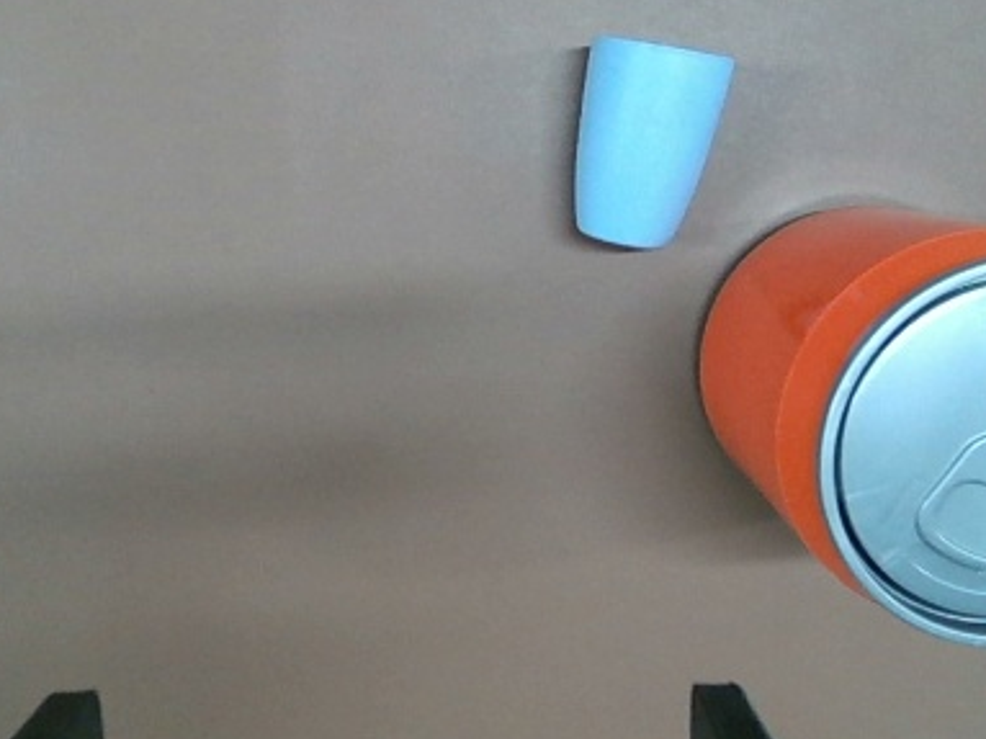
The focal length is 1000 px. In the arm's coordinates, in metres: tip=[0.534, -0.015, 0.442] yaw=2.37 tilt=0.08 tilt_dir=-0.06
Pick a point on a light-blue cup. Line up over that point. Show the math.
Light-blue cup: pixel (655, 96)
Spot straight below the gripper: (483, 314)
Error right in the picture ≈ 0.094 m
Error up in the picture ≈ 0.125 m
Picture right, in the arm's axes = (cos(yaw), sin(yaw)) = (cos(2.37), sin(2.37)) = (-0.717, 0.697)
Picture up, in the arm's axes = (-sin(yaw), cos(yaw)) = (-0.697, -0.717)
Move = error right × picture right + error up × picture up = 0.094 × (-0.717, 0.697) + 0.125 × (-0.697, -0.717) = (-0.155, -0.024) m
New position = tip + move = (0.534, -0.015) + (-0.155, -0.024) = (0.379, -0.039) m
Distance to move = √((-0.155)² + (-0.024)²) = 0.157 m
Lined up before moving (within 0.02 m)? 0.157 ≥ 0.02, so no
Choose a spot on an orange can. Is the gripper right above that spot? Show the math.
Orange can: pixel (982, 413)
Spot straight below the gripper: (483, 314)
Error right in the picture ≈ 0.223 m
Error up in the picture ≈ -0.020 m
Picture right, in the arm's axes = (cos(yaw), sin(yaw)) = (cos(2.37), sin(2.37)) = (-0.717, 0.697)
Picture up, in the arm's axes = (-sin(yaw), cos(yaw)) = (-0.697, -0.717)
Move = error right × picture right + error up × picture up = 0.223 × (-0.717, 0.697) + (-0.020) × (-0.697, -0.717) = (-0.146, 0.170) m
New position = tip + move = (0.534, -0.015) + (-0.146, 0.170) = (0.388, 0.155) m
Distance to move = √((-0.146)² + 0.170²) = 0.224 m
Lined up (within 0.02 m)? 0.224 ≥ 0.02, so no
